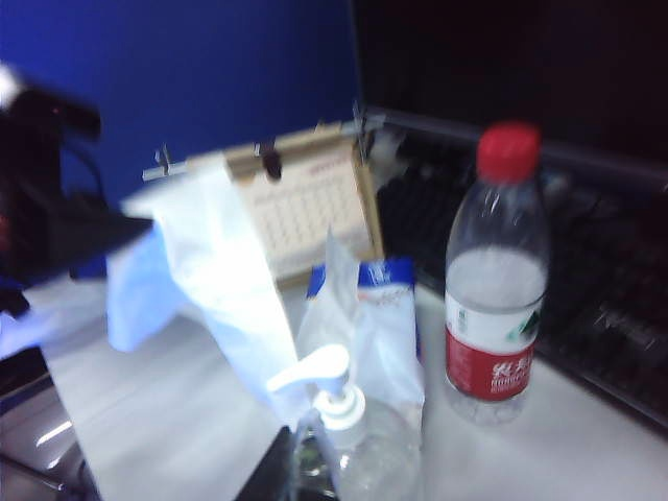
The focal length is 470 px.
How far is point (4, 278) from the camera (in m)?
0.28
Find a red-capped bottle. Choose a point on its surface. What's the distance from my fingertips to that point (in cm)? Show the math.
Where the fingertips would meet: pixel (295, 433), depth: about 9.6 cm
Red-capped bottle: pixel (497, 258), depth: about 28.0 cm
Ahead = object depth - fingertip depth = 28.0 - 9.6 = 18.4 cm
Right of the fingertips: about 10.2 cm
Down from the fingertips: about -3.2 cm
Total distance = sqrt(ahead^2 + right^2 + down^2) = sqrt(18.4^2 + 10.2^2 + (-3.2)^2) = 21.3 cm
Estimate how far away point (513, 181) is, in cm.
26.1
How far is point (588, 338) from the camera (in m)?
0.38
